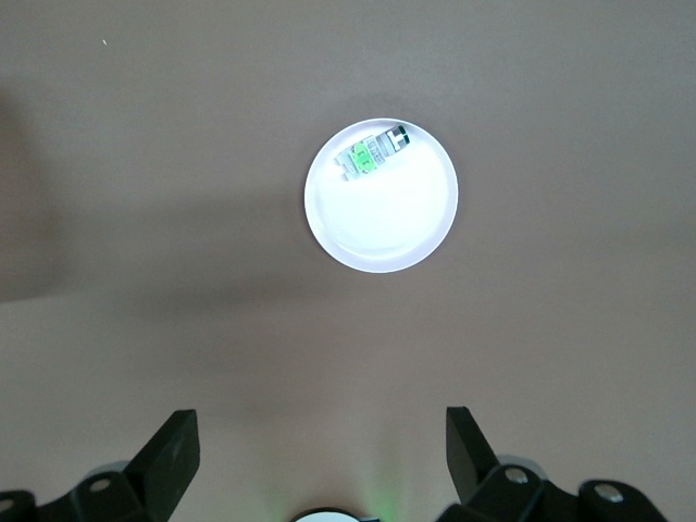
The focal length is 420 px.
### To pick up the plate at column 381, row 222, how wide is it across?
18.4 cm

### How far into the scene is the plate at column 381, row 222, counting from the camera?
52.6 cm

